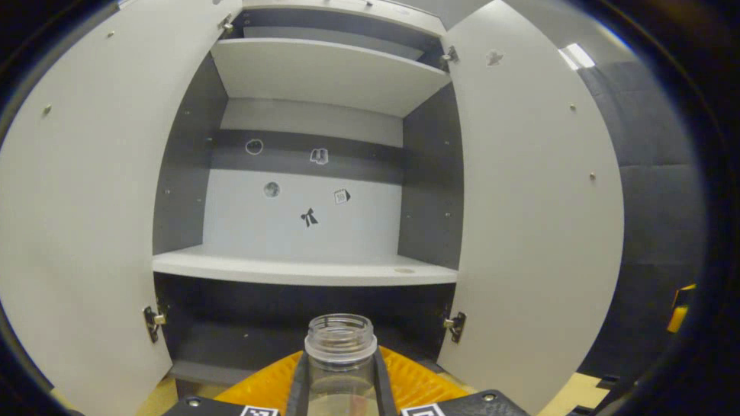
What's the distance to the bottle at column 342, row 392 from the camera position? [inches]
3.8 in.
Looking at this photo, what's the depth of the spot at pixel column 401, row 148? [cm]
69.9 cm.
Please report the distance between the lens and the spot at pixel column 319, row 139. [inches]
24.3 in.
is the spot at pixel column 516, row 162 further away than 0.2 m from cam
Yes.
